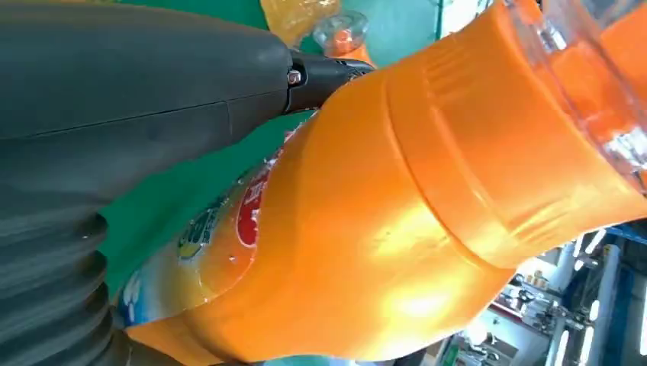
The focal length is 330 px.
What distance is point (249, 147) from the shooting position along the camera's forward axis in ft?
1.22

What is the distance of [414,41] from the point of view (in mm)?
596

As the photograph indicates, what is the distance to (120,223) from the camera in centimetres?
28.1

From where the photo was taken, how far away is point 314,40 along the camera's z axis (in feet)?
1.27

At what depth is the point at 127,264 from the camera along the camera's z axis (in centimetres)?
29.8
